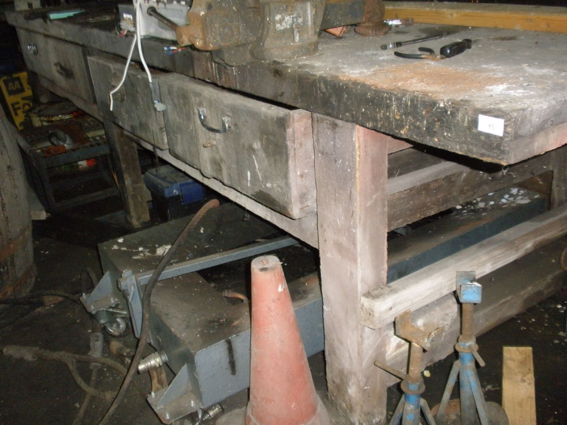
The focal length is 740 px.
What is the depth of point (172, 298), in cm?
222.2
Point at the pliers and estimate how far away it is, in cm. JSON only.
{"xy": [442, 52], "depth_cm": 178.6}
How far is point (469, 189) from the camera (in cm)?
203.1
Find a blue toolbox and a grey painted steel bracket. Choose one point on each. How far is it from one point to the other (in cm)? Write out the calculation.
Blue toolbox: pixel (173, 192), depth ~ 290.5 cm
Grey painted steel bracket: pixel (189, 267), depth ~ 224.7 cm
Offset in the image plane ~ 28.7 cm
Depth offset = 290.5 - 224.7 = 65.8 cm
Distance = sqrt(offset in the image plane**2 + depth offset**2) = sqrt(28.7**2 + 65.8**2) = 71.8 cm
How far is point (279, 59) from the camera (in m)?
1.856
